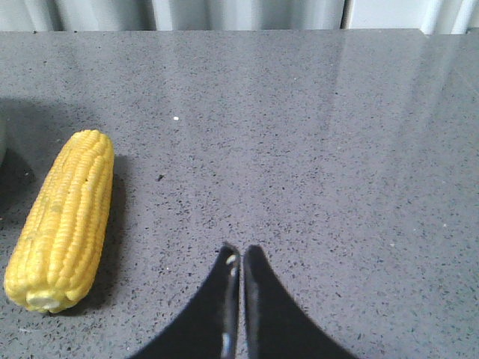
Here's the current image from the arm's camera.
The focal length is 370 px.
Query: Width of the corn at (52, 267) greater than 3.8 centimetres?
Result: Yes
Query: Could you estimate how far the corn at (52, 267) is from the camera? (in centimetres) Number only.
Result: 21.5
